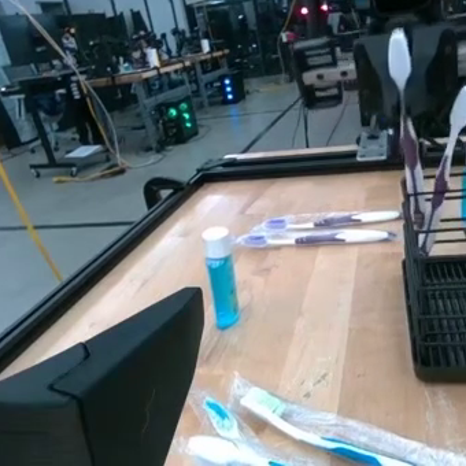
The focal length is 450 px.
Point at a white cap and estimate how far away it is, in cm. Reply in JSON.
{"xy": [215, 235], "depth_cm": 38.6}
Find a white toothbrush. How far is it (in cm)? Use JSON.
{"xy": [206, 444], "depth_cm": 27.9}
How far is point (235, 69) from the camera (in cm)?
528.2
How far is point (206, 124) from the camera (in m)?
5.377
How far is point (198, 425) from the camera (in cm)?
30.8
